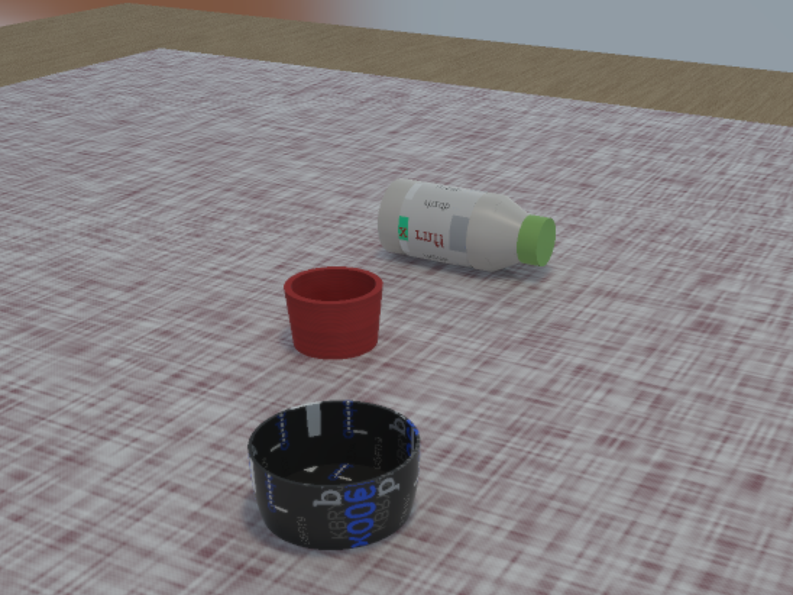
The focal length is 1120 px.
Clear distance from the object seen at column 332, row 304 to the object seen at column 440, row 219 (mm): 88 millimeters
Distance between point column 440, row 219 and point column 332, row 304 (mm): 139 millimeters
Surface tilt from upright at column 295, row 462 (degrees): 12°
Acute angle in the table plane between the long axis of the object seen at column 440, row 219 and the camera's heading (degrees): 60°
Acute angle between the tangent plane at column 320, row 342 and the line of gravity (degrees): 6°
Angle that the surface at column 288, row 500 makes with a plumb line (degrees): 2°
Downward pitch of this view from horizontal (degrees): 23°
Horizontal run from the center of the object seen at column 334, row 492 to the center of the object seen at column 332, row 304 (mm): 161 millimeters
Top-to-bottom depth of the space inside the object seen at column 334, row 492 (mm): 29 millimeters
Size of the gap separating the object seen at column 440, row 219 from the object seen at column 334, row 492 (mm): 220 millimeters
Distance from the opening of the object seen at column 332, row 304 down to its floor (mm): 31 millimeters
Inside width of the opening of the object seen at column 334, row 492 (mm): 66 millimeters
